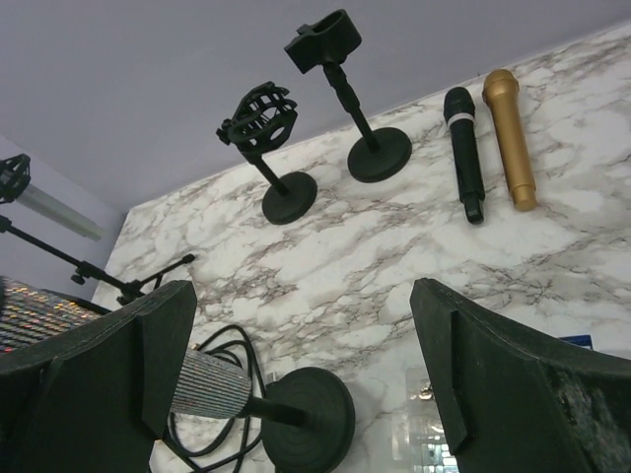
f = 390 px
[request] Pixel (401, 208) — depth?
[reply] ~0.569 meters
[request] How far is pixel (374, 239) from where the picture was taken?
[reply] ~0.562 meters
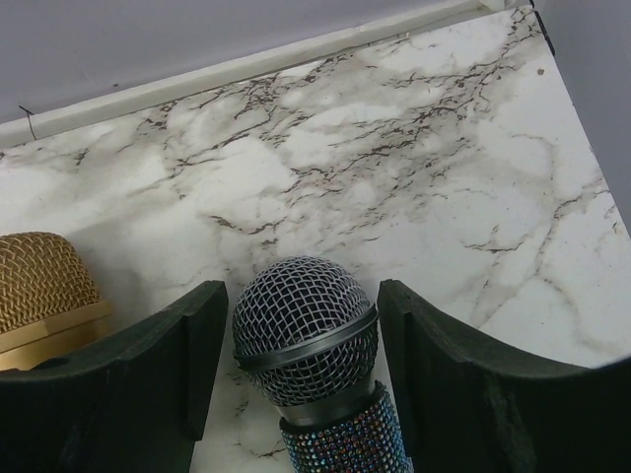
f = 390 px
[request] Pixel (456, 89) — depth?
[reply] ~0.186 meters
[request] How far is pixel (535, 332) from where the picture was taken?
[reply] ~0.176 meters
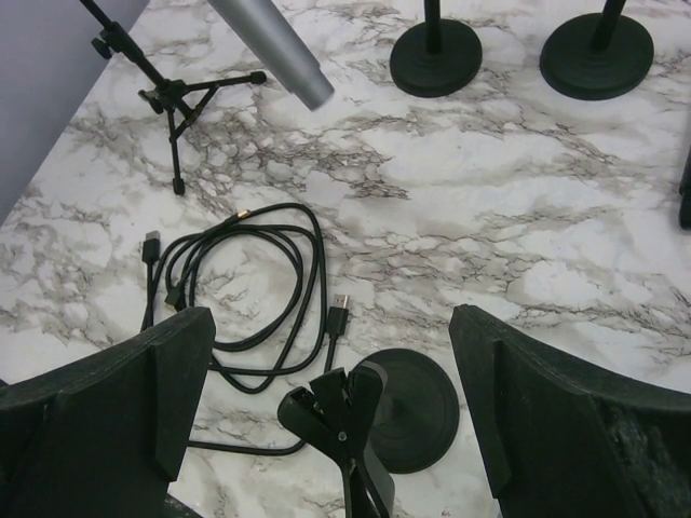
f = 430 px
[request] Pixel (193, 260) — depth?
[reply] ~0.493 meters
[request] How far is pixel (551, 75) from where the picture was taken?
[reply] ~0.462 meters
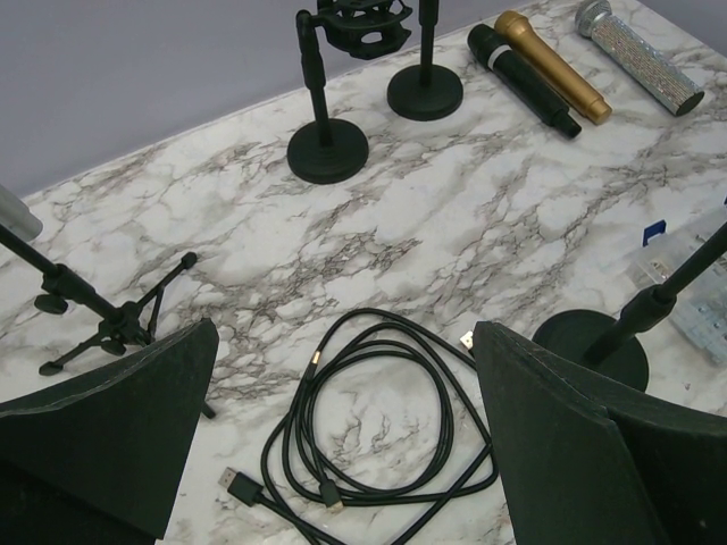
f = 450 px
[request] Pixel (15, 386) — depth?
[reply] ~0.468 meters
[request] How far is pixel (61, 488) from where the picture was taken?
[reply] ~0.073 meters
